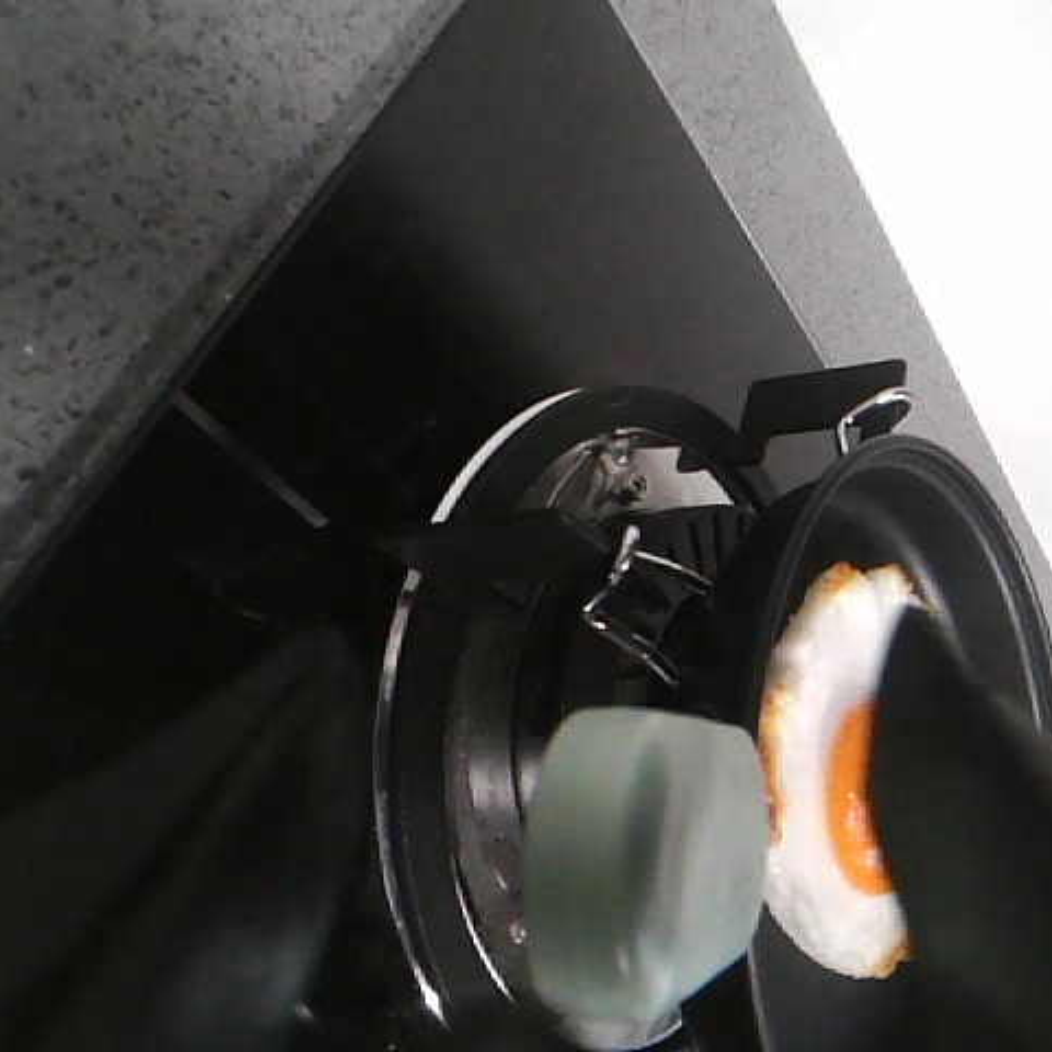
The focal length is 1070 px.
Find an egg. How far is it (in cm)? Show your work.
Location: (829, 893)
Opposite edges: (831, 969), (839, 564)
Span in pixels = √((839 - 831)² + (969 - 564)²) = 405 px
True span ≈ 8.5 cm
Depth = focal length × true span / span in pixels = 1070 × 8.5 / 405 = 22.5 cm
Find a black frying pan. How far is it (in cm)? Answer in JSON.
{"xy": [897, 502], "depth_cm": 26.2}
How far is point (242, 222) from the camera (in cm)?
21.2
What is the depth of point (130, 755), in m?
0.079
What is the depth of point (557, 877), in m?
0.104
